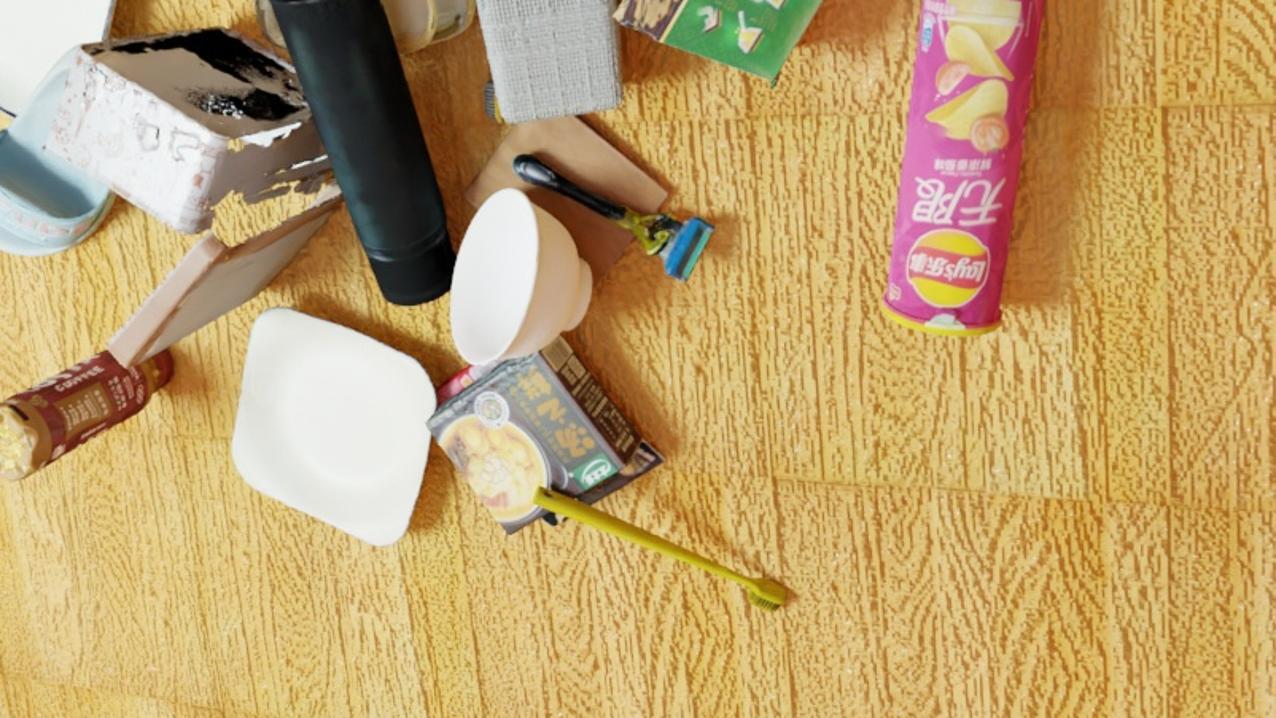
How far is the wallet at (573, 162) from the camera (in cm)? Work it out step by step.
Edges: (497, 146), (633, 239)
Physical size parallel to the image plane ~ 11.3 cm
Size in pixels = sqrt((633 - 497)**2 + (239 - 146)**2) = 165 px
Focal length ~ 1460 px
Distance = focal length * physical size / size in pixels = 1460 * 11.3 / 165 = 100.0 cm
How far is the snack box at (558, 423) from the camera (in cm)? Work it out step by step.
Edges: (465, 485), (606, 394)
Physical size parallel to the image plane ~ 11.8 cm
Size in pixels = sqrt((606 - 465)**2 + (485 - 394)**2) = 168 px
Distance = focal length * physical size / size in pixels = 1460 * 11.8 / 168 = 102.5 cm
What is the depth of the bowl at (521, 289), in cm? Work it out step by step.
Edges: (512, 188), (512, 358)
Physical size parallel to the image plane ~ 11.3 cm
Size in pixels = 358 - 188 = 170 px
Distance = focal length * physical size / size in pixels = 1460 * 11.3 / 170 = 97.0 cm
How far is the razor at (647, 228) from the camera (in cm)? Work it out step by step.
Edges: (514, 158), (701, 255)
Physical size parallel to the image plane ~ 14.0 cm
Size in pixels = sqrt((701 - 514)**2 + (255 - 158)**2) = 211 px
Distance = focal length * physical size / size in pixels = 1460 * 14.0 / 211 = 96.9 cm
